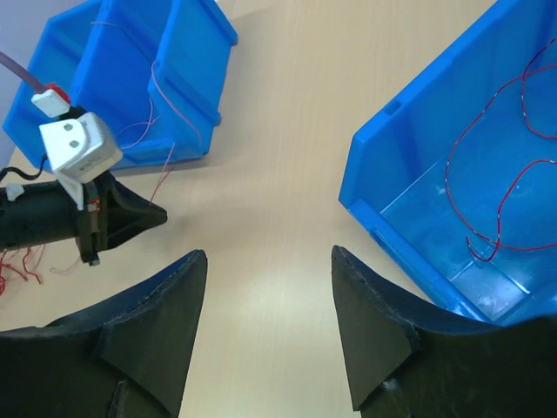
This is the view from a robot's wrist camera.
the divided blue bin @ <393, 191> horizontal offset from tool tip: Right 0.10 m.
